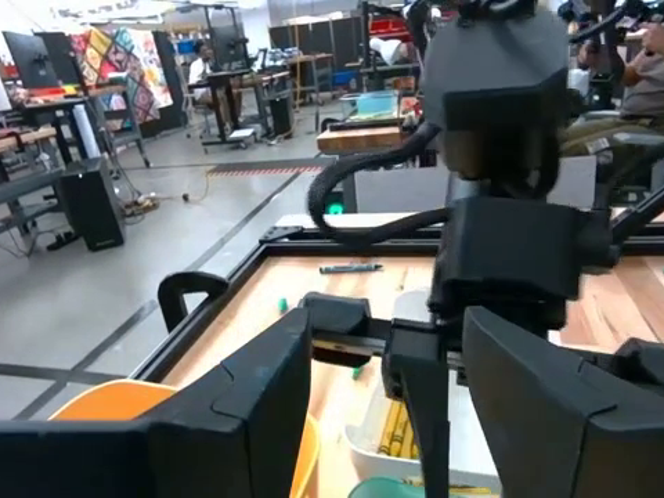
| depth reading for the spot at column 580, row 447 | 0.06 m. |
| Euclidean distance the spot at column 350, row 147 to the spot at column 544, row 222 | 1.54 m. |
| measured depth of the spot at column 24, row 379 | 1.99 m. |
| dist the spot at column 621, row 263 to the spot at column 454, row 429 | 0.37 m. |
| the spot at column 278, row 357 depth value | 0.08 m. |
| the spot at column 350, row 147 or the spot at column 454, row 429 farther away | The spot at column 350, row 147. |
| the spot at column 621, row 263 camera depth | 0.57 m. |
